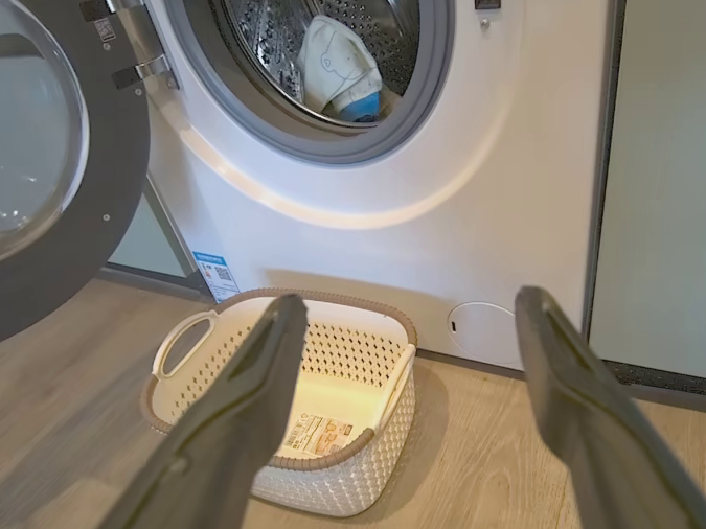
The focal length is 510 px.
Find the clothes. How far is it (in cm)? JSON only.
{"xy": [341, 69], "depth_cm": 68.6}
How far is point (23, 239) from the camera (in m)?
0.52
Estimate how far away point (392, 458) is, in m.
0.58
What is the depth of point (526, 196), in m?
0.51
